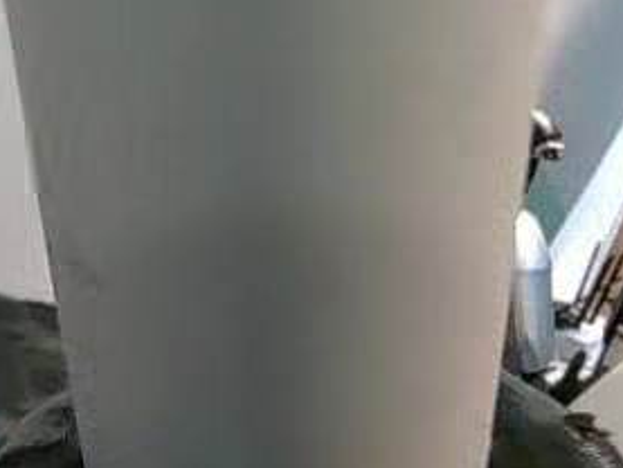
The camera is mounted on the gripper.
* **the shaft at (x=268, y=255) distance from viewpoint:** 2.2 inches
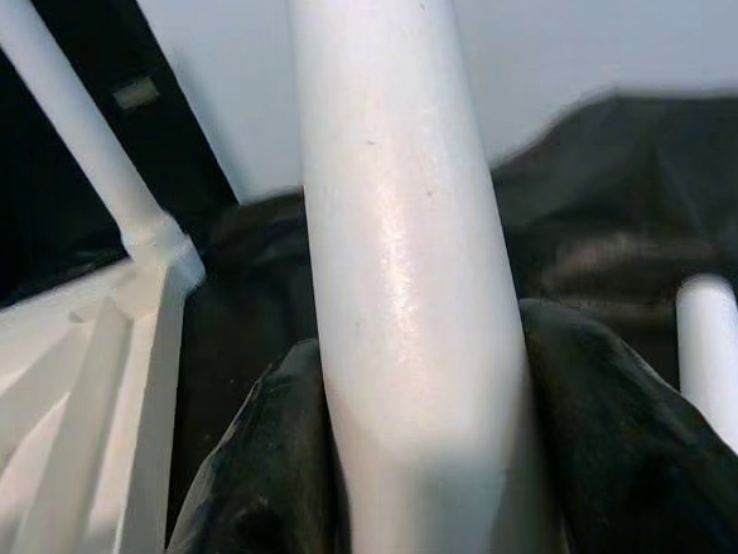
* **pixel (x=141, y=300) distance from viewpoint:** 15.7 inches
